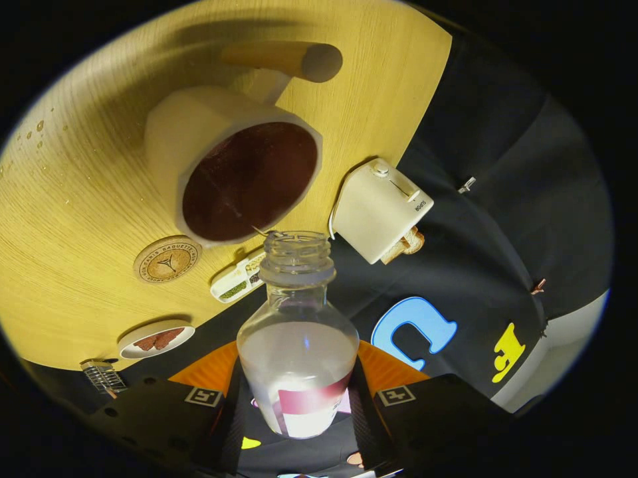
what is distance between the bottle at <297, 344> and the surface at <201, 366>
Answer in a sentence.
Measured in 3D, the distance from the bottle at <297, 344> to the surface at <201, 366> is 5.4cm.
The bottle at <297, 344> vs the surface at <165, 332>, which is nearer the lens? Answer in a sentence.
Looking at the bottle at <297, 344> and the surface at <165, 332>, what sits nearer the lens is the bottle at <297, 344>.
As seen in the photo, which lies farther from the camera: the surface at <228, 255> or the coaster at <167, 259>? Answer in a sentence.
Checking the surface at <228, 255> against the coaster at <167, 259>, the farther from the camera turns out to be the surface at <228, 255>.
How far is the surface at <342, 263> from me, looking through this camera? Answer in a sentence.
Looking through the camera, the surface at <342, 263> is about 72.8cm away.
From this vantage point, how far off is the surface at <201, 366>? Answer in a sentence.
The estimated depth of the surface at <201, 366> from the camera is 7.8cm.
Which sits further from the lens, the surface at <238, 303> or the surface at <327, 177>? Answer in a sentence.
Seen from the camera, of the surface at <327, 177> and the surface at <238, 303> the further one is the surface at <238, 303>.
